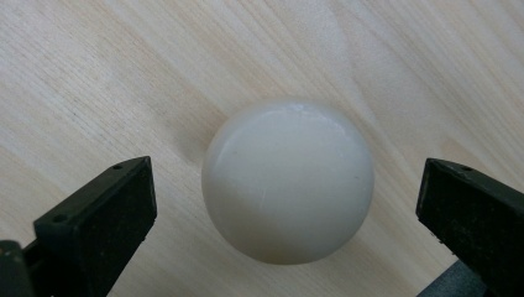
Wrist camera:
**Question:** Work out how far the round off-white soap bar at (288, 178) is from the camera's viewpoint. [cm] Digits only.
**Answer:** 9.4

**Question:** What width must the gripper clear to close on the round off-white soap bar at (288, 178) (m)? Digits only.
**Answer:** 0.063

